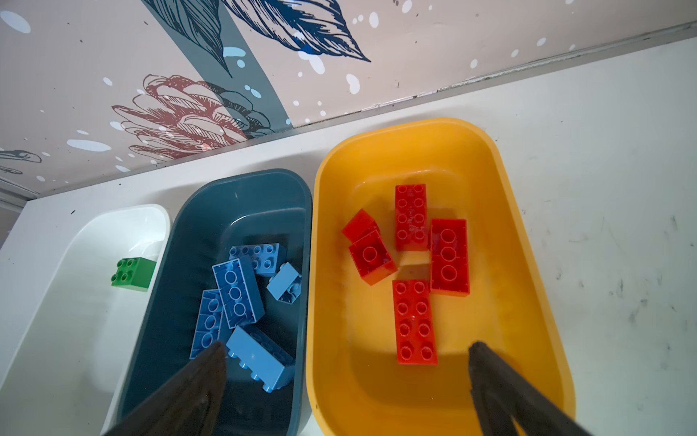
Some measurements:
[request] As the camera sees it, on which side, left or right, is the blue lego located at (x=257, y=351) free to be touched without a sideways swipe also catching the green lego located at (x=136, y=268)?
A: left
B: right
[reply] B: right
[request] In the camera's view, which direction should the gripper travel to reach the green lego located at (x=136, y=268), left or right?
A: right
B: left
[reply] B: left
[request] Suppose a half-photo thumbnail must include the part of the white tub located at (x=73, y=353). Which half, right or left, should it show?
A: left
B: right
[reply] A: left
